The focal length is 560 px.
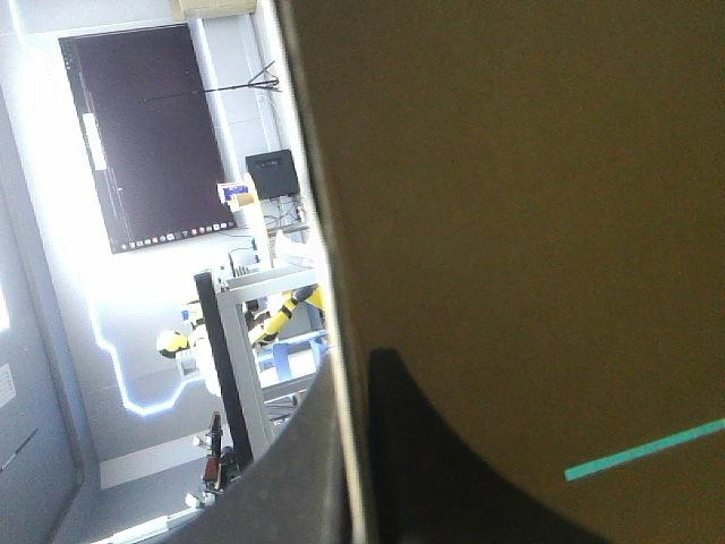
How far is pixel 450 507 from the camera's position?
64 millimetres

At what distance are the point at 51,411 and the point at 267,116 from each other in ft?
9.438

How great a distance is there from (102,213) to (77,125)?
697mm

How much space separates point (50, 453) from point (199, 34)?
11.229 ft

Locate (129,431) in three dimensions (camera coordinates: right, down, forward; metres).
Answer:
(-1.886, 1.549, 4.672)

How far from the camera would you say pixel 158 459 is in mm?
4699

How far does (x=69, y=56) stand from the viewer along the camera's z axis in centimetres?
427.1

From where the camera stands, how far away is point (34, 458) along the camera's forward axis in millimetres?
3920

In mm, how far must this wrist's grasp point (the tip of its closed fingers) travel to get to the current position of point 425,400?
29

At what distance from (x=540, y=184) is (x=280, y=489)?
0.109m

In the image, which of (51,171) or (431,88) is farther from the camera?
(51,171)

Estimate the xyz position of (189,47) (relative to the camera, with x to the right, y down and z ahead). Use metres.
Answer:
(-1.356, -1.591, 4.549)

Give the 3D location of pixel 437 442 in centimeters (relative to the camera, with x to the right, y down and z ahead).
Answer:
(1.1, 2.8, 8.0)

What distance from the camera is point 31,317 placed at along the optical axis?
4273 millimetres

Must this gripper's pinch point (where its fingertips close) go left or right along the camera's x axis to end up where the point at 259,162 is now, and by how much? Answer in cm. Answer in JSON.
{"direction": "left", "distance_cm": 73.6}

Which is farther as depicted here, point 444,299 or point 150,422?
point 150,422

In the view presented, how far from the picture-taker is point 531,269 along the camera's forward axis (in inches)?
5.92

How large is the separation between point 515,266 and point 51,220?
4839mm

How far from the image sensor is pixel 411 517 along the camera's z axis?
62 millimetres

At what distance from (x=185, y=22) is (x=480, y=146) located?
494.5 cm

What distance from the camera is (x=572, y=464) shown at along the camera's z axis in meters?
0.158

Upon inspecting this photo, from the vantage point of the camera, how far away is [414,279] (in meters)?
0.146

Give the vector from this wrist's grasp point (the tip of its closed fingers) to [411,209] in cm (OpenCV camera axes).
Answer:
(1.2, -4.1, 2.4)

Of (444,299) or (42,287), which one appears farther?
(42,287)

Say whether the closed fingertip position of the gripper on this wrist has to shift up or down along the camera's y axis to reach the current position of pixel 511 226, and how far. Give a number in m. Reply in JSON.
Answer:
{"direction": "up", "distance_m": 0.036}
